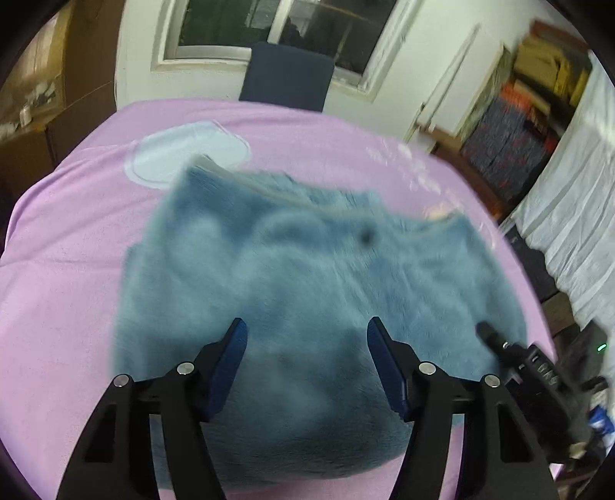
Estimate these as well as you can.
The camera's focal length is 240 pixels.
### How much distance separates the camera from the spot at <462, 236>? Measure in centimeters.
Approx. 23.5 cm

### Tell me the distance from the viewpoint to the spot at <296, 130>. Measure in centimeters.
Approx. 35.9 cm

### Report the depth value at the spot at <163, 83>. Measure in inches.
Approx. 28.6 in

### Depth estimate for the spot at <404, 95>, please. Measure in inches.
Approx. 37.7 in

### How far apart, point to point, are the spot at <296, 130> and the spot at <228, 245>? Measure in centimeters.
Approx. 29.6 cm

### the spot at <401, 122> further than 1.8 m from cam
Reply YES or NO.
NO

